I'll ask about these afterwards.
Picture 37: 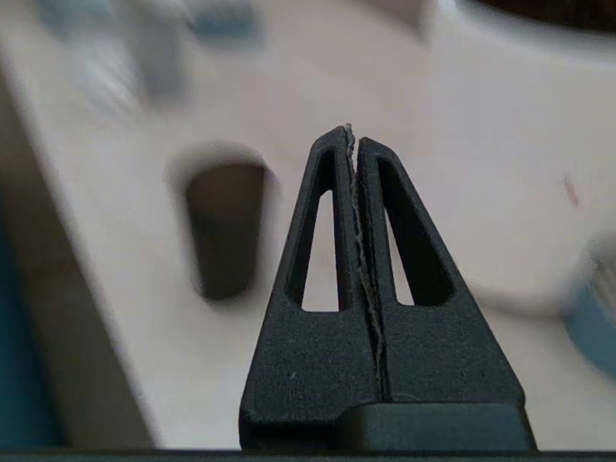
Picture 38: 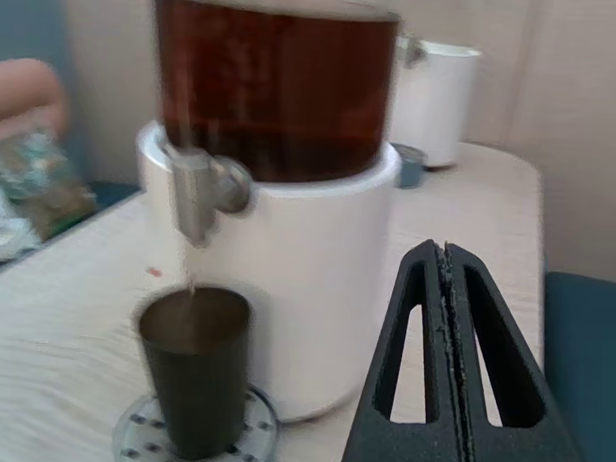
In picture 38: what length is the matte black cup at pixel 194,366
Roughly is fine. 12cm
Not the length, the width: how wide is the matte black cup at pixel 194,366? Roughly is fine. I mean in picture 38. 6cm
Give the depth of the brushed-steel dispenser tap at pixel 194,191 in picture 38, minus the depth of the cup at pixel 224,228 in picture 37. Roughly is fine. -8cm
